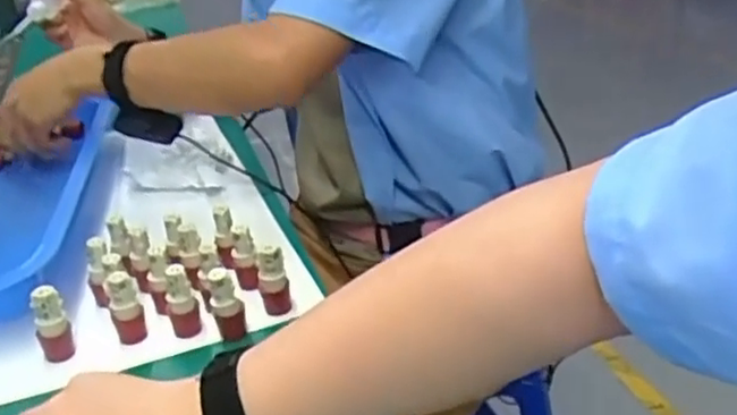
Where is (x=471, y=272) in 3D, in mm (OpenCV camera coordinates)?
(48, 30, 354)

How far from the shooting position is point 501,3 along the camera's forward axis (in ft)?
2.805

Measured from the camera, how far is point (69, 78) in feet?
2.478

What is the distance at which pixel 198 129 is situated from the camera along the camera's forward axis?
2.737 feet

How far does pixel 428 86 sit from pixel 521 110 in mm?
136

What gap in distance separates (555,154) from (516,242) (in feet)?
1.799

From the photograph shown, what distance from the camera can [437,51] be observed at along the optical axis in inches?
31.54

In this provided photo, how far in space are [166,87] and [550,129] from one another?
17.68 inches

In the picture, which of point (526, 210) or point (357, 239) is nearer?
point (526, 210)

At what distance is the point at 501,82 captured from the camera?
33.91 inches

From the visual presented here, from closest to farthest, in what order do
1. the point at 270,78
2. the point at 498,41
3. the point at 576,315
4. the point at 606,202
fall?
the point at 606,202 → the point at 576,315 → the point at 270,78 → the point at 498,41

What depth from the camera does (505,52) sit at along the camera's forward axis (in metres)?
0.873

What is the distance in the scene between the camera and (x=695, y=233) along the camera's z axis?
287 millimetres

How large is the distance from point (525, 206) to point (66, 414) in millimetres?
253

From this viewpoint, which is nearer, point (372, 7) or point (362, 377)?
point (362, 377)

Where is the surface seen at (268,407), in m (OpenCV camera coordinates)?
(-0.050, 0.100, 0.380)

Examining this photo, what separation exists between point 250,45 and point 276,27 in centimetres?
2.8

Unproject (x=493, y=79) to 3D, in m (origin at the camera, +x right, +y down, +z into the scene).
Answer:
(0.141, -0.143, 0.856)

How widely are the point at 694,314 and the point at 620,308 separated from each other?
0.041 m

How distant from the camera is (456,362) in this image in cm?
37.4

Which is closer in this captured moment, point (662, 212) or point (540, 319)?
point (662, 212)

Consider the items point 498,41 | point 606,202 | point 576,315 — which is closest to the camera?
point 606,202

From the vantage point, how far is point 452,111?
2.680 feet
